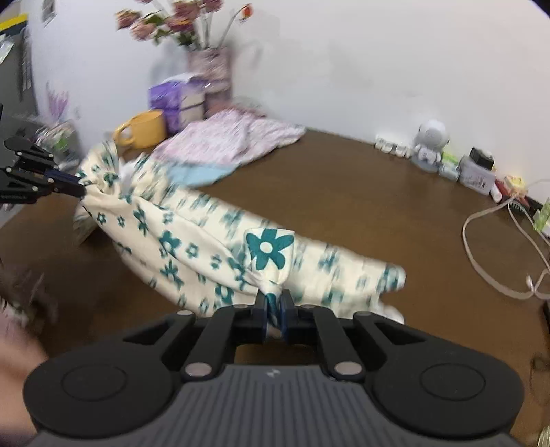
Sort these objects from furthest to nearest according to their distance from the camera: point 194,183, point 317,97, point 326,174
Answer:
1. point 317,97
2. point 326,174
3. point 194,183

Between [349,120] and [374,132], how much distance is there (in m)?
0.080

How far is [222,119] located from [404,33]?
0.538 m

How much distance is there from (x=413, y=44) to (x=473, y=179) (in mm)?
379

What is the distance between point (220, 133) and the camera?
546mm

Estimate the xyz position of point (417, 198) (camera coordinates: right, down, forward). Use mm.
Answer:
(287, -72, 456)

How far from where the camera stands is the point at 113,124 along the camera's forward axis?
110.3 centimetres

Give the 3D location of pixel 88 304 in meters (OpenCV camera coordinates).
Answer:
(-0.232, 0.086, 0.252)

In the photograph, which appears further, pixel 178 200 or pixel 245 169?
pixel 245 169

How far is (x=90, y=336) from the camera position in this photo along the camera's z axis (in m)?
0.222

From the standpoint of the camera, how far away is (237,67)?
2.281 feet

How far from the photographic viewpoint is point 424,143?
553mm

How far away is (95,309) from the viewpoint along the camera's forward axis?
0.814 feet

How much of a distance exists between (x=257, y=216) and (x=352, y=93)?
1.589 feet

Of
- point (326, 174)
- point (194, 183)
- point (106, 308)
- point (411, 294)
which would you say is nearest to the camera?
point (106, 308)

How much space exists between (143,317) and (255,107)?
2.186 ft

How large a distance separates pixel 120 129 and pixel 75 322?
1.748 feet

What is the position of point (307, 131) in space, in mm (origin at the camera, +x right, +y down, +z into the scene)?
(95, -295, 687)

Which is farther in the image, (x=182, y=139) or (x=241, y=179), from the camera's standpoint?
(x=182, y=139)

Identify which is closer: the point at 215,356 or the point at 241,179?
the point at 215,356

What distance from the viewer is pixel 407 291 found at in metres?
0.290

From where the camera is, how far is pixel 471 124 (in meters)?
0.487

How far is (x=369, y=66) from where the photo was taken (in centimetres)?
53.9
